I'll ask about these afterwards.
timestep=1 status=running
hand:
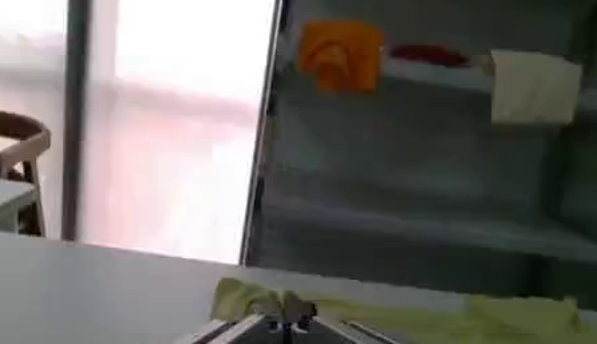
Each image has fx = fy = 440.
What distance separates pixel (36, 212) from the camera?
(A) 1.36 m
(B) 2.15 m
A
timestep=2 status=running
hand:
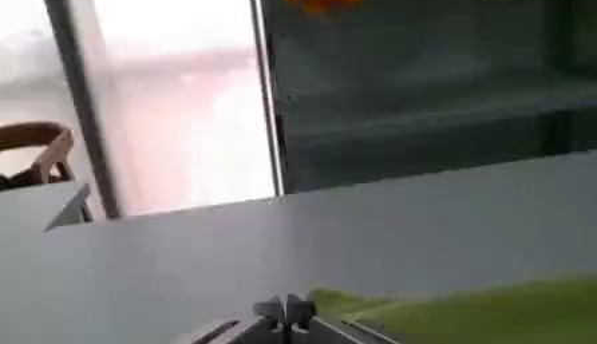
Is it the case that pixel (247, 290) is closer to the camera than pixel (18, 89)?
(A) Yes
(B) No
A
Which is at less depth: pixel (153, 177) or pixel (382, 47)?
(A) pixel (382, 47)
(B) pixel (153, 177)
A
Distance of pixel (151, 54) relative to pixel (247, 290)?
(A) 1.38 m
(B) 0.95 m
A
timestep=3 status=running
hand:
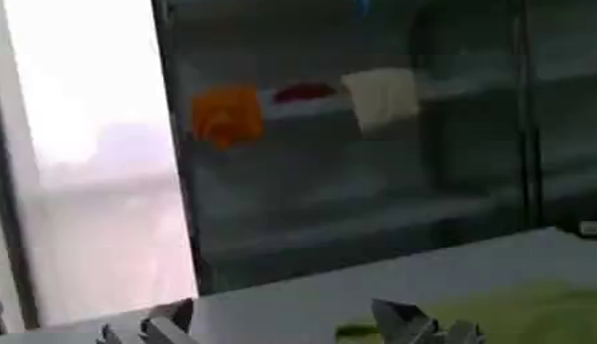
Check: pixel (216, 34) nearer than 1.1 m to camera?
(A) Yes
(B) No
B
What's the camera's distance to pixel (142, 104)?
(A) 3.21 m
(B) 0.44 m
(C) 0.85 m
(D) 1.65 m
D
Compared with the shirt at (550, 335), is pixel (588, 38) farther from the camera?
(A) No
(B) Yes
B
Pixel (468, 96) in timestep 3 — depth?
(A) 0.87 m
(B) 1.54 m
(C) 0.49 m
B
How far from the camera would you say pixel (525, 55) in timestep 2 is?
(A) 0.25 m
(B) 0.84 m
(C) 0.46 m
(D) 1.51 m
D
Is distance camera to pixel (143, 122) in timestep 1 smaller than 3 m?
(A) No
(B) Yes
B
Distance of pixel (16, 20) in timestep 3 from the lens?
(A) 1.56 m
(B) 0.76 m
A
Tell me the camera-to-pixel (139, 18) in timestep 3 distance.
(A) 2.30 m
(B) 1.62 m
B
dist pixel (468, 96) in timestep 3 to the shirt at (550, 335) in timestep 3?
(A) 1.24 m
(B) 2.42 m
A
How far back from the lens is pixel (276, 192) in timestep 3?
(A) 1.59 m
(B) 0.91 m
A
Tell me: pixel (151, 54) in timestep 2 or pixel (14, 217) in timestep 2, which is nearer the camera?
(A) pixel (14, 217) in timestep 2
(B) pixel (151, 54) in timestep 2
A
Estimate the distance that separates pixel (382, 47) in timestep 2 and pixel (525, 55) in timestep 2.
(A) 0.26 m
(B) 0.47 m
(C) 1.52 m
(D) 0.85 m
B
